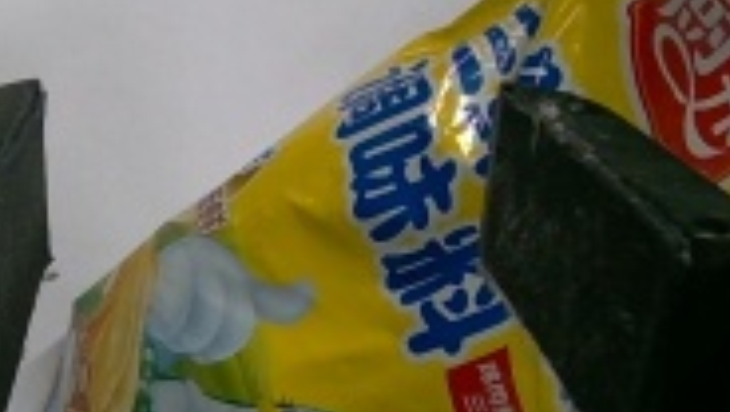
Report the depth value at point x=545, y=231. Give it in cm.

9.8

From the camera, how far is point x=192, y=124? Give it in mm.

299

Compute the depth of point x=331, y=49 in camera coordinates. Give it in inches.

14.2

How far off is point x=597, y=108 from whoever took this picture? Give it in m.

0.103

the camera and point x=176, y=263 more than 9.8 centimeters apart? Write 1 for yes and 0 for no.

1

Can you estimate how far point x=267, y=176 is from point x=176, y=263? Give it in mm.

28

